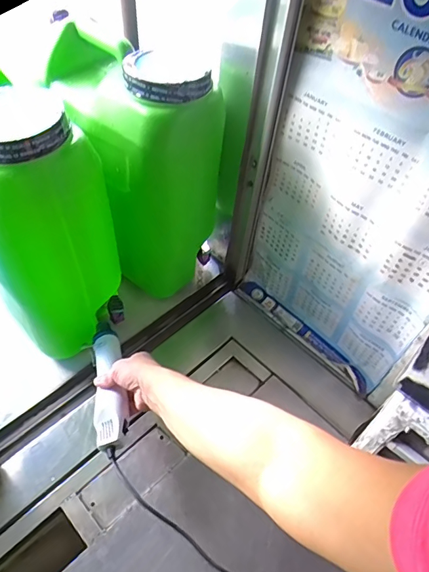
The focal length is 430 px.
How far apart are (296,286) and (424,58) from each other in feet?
1.435

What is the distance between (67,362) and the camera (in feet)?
2.537

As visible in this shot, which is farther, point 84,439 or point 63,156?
point 84,439

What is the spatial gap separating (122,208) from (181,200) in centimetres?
9.4

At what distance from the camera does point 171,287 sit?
0.843 m

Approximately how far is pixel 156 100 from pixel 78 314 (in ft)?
1.114

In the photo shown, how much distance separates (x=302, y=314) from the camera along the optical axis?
847 mm

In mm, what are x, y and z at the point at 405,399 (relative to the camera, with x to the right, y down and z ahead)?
(208, 124, 473)

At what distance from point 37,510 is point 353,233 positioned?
61.2cm

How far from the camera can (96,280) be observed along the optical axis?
665 millimetres

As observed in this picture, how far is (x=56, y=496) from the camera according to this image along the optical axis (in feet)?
2.102

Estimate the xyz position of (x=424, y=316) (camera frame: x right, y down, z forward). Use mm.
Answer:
(298, 43, 615)

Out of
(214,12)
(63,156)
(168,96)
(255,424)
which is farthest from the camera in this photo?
(214,12)

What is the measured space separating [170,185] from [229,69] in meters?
0.191

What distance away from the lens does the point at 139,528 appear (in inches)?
23.89

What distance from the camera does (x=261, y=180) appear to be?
0.704 m

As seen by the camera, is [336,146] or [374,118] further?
[336,146]

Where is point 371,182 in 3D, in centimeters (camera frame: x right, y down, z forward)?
(20.5, -13.5, 56.7)

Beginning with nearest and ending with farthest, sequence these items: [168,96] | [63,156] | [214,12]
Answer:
[63,156], [168,96], [214,12]

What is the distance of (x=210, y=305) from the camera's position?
2.915ft

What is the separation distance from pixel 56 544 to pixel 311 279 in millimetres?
569

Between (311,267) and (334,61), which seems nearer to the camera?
(334,61)

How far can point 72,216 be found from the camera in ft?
1.791
